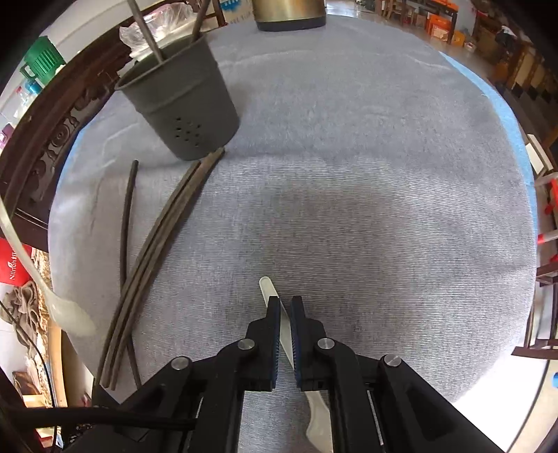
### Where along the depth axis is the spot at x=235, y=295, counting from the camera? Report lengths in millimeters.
The camera is 141 millimeters from the spot at x=235, y=295.

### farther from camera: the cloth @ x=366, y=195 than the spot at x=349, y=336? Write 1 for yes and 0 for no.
1

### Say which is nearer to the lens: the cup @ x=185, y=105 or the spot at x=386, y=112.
Closer: the cup @ x=185, y=105

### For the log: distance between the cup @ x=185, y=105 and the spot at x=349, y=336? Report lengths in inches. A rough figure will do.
Around 8 inches, point to point.

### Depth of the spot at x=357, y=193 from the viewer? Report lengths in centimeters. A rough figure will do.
That's 15 centimeters.

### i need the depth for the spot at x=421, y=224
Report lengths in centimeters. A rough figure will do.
Maybe 13 centimeters.

